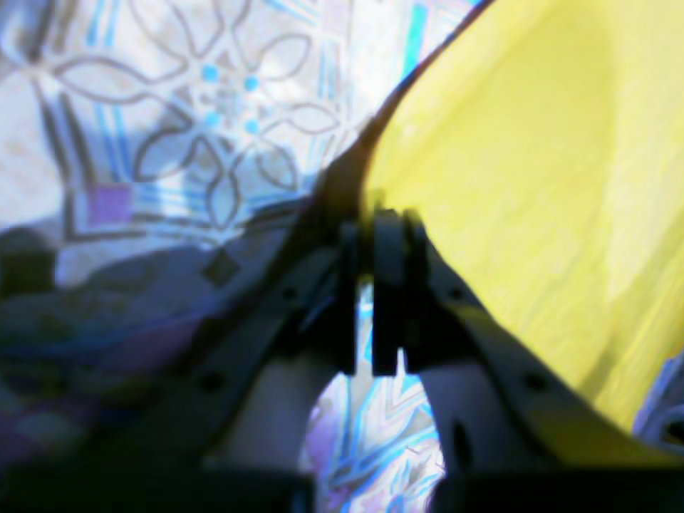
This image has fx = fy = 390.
> How far is the surface at <560, 169> from where the picture was taken? Answer in inches. Just the number.
6.5
> What's the 3D distance the surface at <102, 382> to the surface at <560, 169>? Answer in inches. Just the number.
7.1
> How much farther than the surface at <51, 43> is the surface at <102, 382> from the camera? Answer in inches. Just the number.
0.9
> closer one? the surface at <187, 29> / the surface at <409, 433>
surface at <187, 29>
> Give the depth of the surface at <177, 65> relative to the camera. Answer in inches. Just the number.
3.0
> Say the depth of the surface at <246, 432>. Answer in inches. Just the number.
2.5
> How far is the surface at <246, 432> located from the surface at <177, 65>? Answer in inches. Just the number.
2.7
